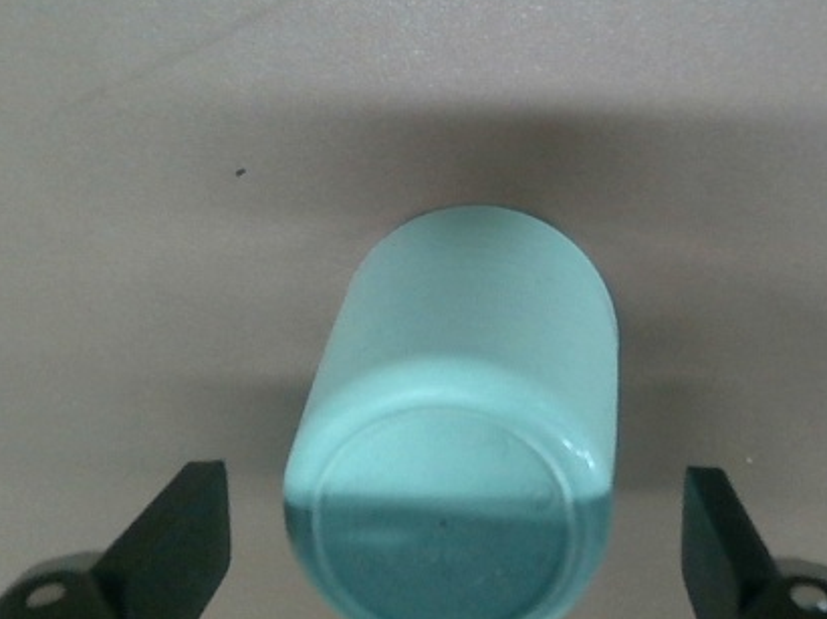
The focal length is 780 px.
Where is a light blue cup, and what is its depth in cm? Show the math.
Position in the image: (450, 470)
Opposite edges: (303, 419), (613, 441)
Apparent size = √((613 − 303)² + (441 − 419)²) = 311 px
Real size ≈ 5.4 cm
Depth = focal length × real size ÷ apparent size = 780 × 5.4 ÷ 311 = 13.5 cm
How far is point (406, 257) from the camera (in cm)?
17.8
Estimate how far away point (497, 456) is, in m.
0.126
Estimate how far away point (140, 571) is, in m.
0.114
